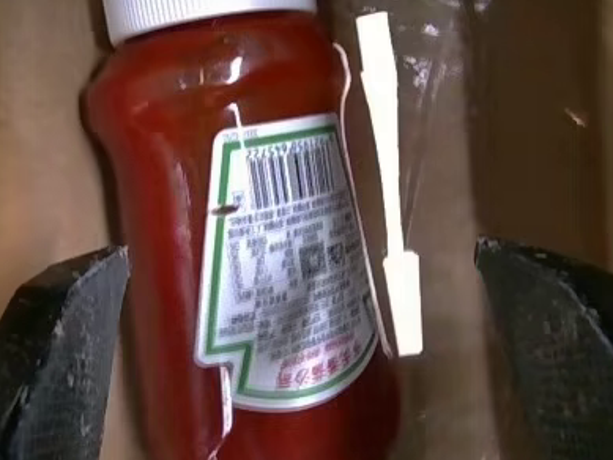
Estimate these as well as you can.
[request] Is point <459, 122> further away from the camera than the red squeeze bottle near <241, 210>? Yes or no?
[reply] Yes.
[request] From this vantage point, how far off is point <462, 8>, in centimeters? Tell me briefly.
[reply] Measured from the camera, point <462, 8> is 15.2 centimeters away.
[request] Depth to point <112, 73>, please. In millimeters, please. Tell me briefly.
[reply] Point <112, 73> appears at a camera distance of 122 millimeters.
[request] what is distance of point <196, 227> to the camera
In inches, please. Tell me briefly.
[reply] Looking through the camera, point <196, 227> is about 4.8 inches away.
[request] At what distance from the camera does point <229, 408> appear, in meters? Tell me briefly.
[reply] The z-distance from the camera to point <229, 408> is 0.131 meters.
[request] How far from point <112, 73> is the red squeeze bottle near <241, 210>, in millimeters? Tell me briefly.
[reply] The Euclidean distance from the red squeeze bottle near <241, 210> to point <112, 73> measures 38 millimeters.
